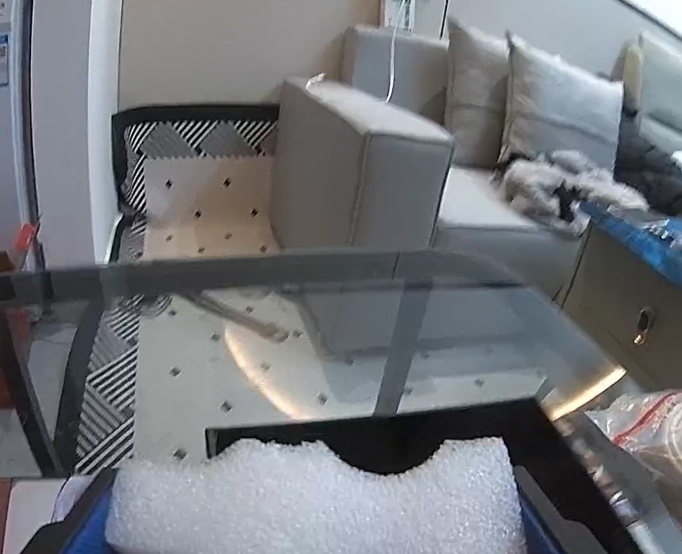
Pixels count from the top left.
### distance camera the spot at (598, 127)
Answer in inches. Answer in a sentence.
The distance from the camera to the spot at (598, 127) comes out to 51.8 inches.

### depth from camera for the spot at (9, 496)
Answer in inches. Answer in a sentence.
From the lens, the spot at (9, 496) is about 8.2 inches away.

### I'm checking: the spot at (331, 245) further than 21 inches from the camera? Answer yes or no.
yes

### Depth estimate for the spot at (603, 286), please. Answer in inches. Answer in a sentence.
The camera sees the spot at (603, 286) at a depth of 32.1 inches.

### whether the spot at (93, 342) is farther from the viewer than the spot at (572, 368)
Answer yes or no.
no

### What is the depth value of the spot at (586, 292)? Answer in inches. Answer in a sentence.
Looking through the camera, the spot at (586, 292) is about 33.7 inches away.

